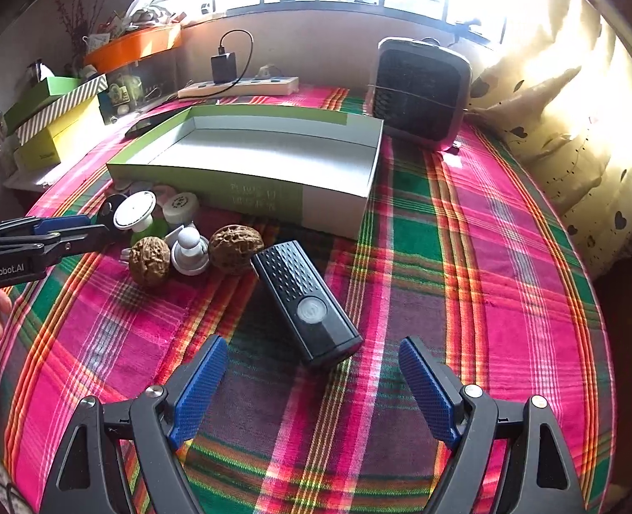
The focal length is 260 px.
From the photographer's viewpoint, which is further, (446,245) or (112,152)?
(112,152)

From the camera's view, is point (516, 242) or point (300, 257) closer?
point (300, 257)

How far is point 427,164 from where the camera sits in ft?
0.82

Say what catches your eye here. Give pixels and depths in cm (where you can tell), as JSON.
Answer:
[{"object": "black fan heater", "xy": [420, 90], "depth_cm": 22.4}, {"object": "empty green-and-white box", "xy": [262, 157], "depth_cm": 23.1}, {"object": "white knob", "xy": [189, 249], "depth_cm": 13.3}, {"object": "orange tray", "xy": [133, 49]}]

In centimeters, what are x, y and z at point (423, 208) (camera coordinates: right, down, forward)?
(8.9, -4.1, 19.7)

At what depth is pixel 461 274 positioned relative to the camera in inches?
6.08

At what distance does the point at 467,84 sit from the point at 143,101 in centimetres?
68.3

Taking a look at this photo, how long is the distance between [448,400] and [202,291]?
0.13 metres

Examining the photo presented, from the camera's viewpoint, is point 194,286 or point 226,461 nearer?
point 226,461

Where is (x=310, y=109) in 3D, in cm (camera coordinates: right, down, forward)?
(-0.6, -15.6, 24.1)

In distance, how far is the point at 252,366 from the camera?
112 millimetres

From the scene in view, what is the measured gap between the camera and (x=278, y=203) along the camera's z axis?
16.0 cm

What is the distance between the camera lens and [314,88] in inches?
17.87

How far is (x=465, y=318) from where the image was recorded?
0.13 m

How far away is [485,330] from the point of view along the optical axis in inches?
5.05

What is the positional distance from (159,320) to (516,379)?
0.701 feet

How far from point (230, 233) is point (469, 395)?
12.9 centimetres

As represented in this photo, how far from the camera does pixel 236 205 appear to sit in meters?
0.17
